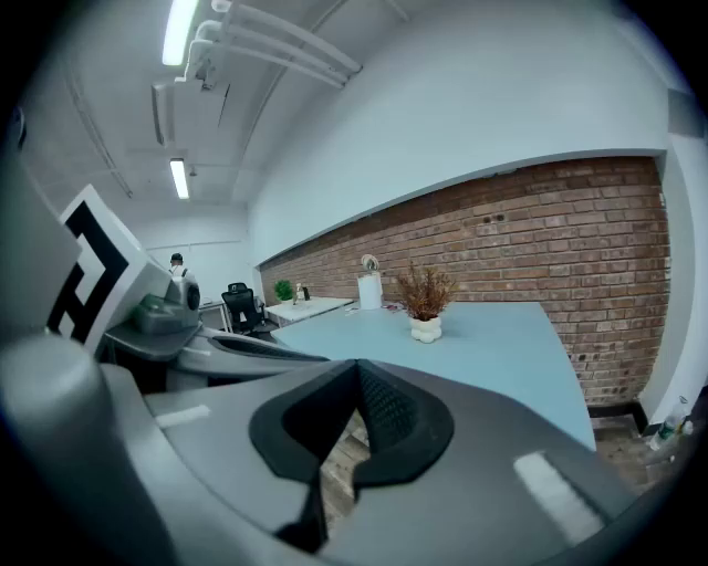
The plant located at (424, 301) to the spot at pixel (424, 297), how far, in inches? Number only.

0.4

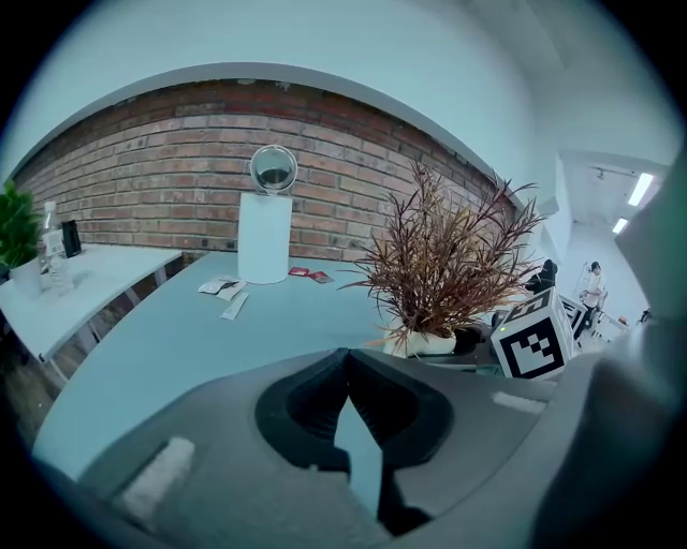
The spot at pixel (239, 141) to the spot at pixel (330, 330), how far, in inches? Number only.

26.7

